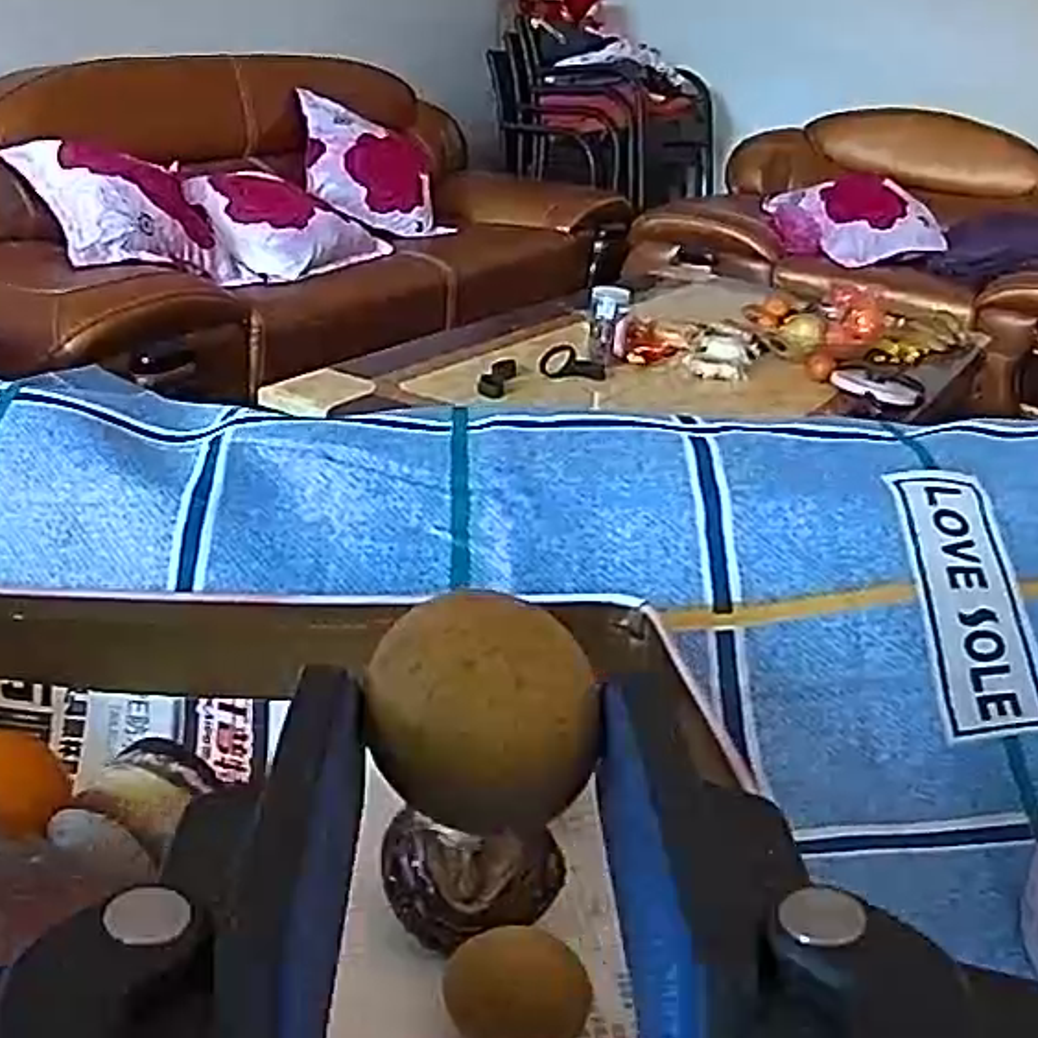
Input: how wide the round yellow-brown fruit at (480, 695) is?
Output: 24 millimeters
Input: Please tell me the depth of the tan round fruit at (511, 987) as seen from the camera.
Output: 191 millimeters
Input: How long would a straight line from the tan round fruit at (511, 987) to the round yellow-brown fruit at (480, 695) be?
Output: 112 millimeters
